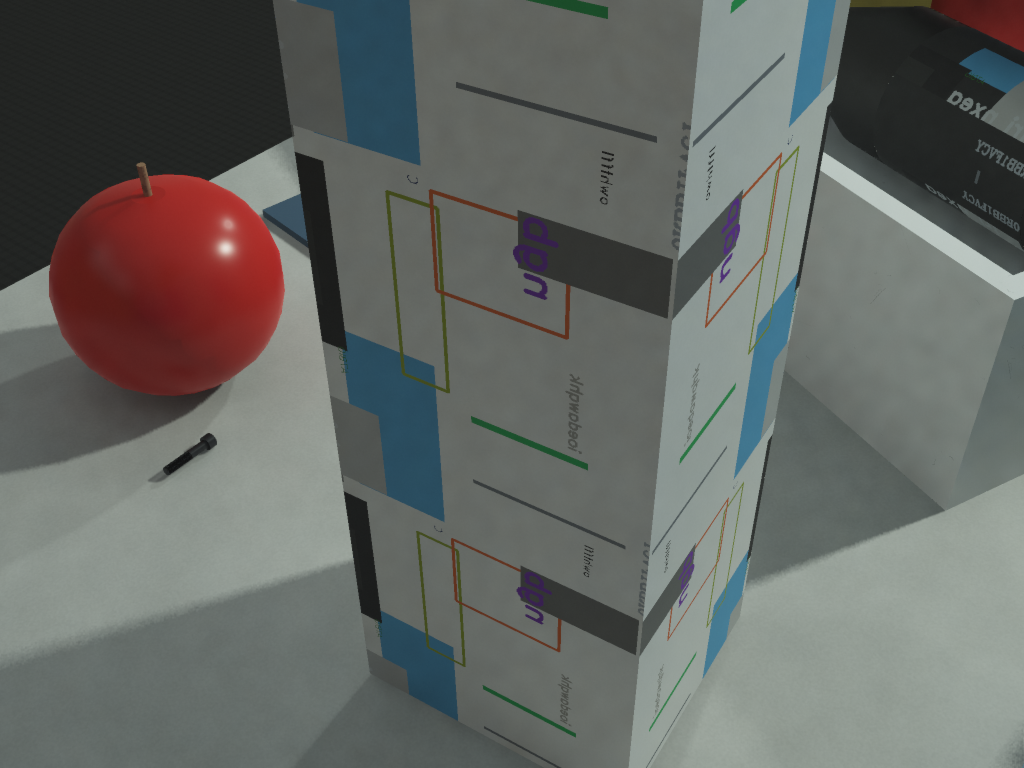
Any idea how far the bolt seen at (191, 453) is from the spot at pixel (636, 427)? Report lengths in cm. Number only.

20.0

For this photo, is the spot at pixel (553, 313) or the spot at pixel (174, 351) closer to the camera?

spot at pixel (553, 313)

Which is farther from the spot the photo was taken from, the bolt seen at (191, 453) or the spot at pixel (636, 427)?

bolt seen at (191, 453)

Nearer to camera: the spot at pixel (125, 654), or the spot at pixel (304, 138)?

spot at pixel (304, 138)

